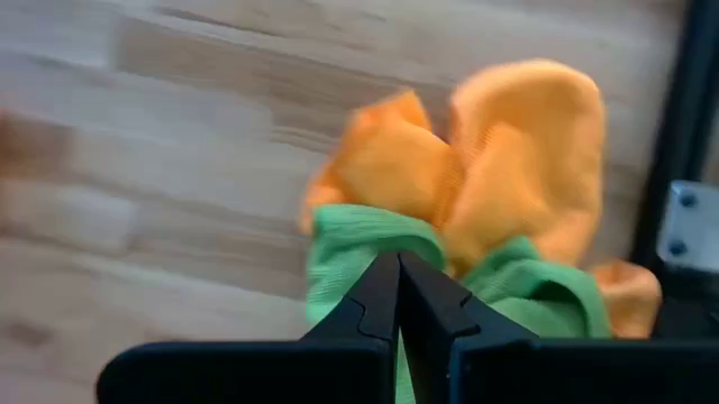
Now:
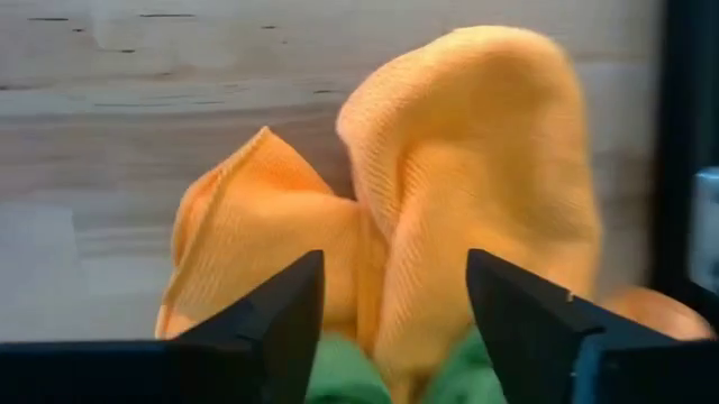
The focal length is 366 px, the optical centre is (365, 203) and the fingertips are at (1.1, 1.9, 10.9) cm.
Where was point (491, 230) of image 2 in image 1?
[529, 188]
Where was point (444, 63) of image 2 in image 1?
[523, 77]
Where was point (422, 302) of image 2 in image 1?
[477, 218]
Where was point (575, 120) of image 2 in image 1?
[598, 133]
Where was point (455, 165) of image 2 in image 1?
[516, 140]
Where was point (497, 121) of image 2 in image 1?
[548, 119]
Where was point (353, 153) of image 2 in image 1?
[456, 117]
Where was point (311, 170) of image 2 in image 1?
[426, 122]
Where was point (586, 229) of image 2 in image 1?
[592, 203]
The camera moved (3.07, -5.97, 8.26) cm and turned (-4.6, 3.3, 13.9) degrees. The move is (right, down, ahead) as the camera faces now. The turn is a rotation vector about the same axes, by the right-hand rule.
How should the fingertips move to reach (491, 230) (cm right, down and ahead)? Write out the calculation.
Match in image 1: (529, 188)
Lens distortion: small
Without the rotation = (529, 188) rotated by (4.6, -3.3, -13.9) degrees = (494, 123)
Disparity in y = 123 - 230 = -107 px
Pixels from centre = 123 - 203 = -80 px
Depth = (focal length * move down - pixels from centre * move ahead) / disparity = (366 * (-5.97) - (-80) * 8.26) / (-107) = (-2185.02 - (-660.8)) / (-107) = -1524.22 / (-107) = 14.2 cm
Right of the camera = (x - centre x) * depth / focal length = (491 - 365) * 14.2 / 366 = 4.9 cm
Down from the camera = (y - centre y) * depth / focal length = (230 - 203) * 14.2 / 366 = 1.0 cm
Offset = (right, down, depth) - fingertips = (4.9, 1.0, 14.2) - (1.1, 1.9, 10.9) = (3.8, -0.9, 3.3) cm
Is that point where the fingertips would close? no
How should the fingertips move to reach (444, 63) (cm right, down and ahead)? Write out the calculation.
Match in image 1: (523, 77)
Lens distortion: small
Without the rotation = (523, 77) rotated by (4.6, -3.3, -13.9) degrees = (465, 14)
Disparity in y = 14 - 63 = -49 px
Pixels from centre = 14 - 203 = -189 px
Depth = (focal length * move down - pixels from centre * move ahead) / disparity = (366 * (-5.97) - (-189) * 8.26) / (-49) = (-2185.02 - (-1561.14)) / (-49) = -623.88 / (-49) = 12.7 cm
Right of the camera = (x - centre x) * depth / focal length = (444 - 365) * 12.7 / 366 = 2.7 cm
Down from the camera = (y - centre y) * depth / focal length = (63 - 203) * 12.7 / 366 = -4.9 cm
Offset = (right, down, depth) - fingertips = (2.7, -4.9, 12.7) - (1.1, 1.9, 10.9) = (1.6, -6.8, 1.8) cm
Is that point where the fingertips would close? no
